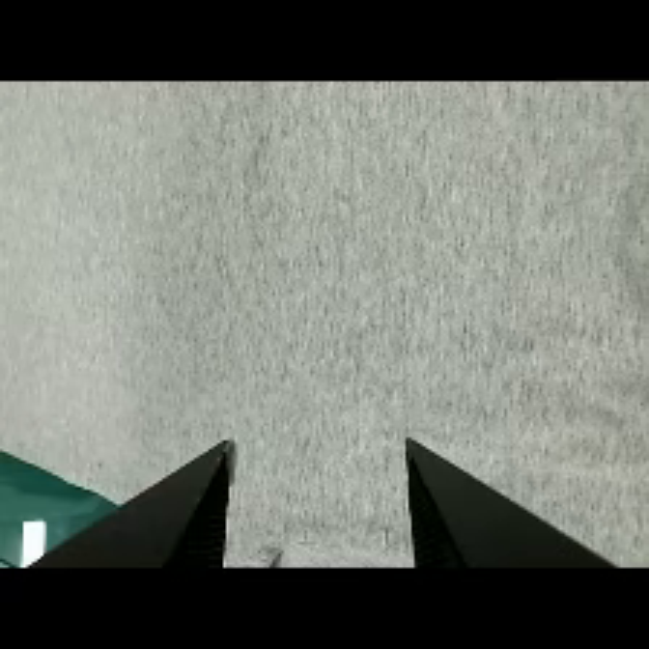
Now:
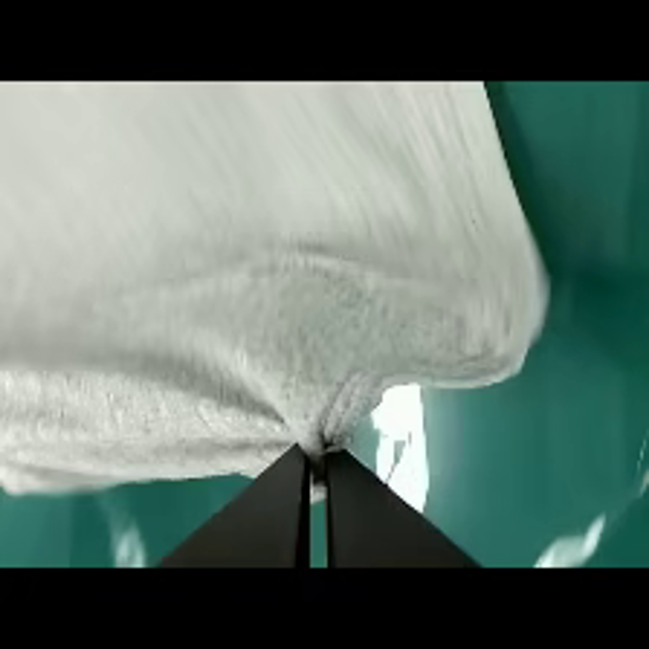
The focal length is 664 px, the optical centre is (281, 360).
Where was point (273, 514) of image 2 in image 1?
on the gripper
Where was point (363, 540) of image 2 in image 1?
on the gripper
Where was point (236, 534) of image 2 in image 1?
on the gripper
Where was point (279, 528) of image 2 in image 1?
on the gripper
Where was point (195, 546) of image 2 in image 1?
on the gripper
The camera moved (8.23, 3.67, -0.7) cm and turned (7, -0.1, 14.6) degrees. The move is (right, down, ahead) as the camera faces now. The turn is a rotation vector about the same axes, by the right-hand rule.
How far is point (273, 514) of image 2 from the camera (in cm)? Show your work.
Same point in image 1: it moves with the camera, so can't triangulate
Depth ≈ 12.2 cm
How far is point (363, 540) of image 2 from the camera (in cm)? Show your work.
Same point in image 1: it moves with the camera, so can't triangulate
Depth ≈ 11.7 cm
